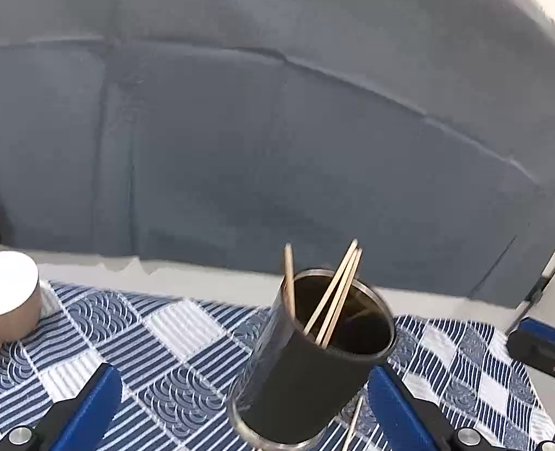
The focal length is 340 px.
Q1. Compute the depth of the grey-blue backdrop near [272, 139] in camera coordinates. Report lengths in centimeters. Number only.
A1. 41.0

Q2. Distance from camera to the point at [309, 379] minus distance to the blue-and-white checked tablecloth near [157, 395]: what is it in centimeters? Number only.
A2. -6.8

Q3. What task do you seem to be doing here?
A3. Putting sticks into a holder

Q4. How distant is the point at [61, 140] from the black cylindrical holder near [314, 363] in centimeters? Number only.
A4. 38.9

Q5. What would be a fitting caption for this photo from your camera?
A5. Tilted black holder with wooden sticks

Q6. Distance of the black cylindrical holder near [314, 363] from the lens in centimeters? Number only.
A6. 22.5

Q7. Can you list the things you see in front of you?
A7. I see a dark cylindrical container with thin wooden sticks in it, another stick on a blue-and-white patterned cloth, a round pale-topped object at the left, a grey backdrop, and blue-and-black gripper fingers.

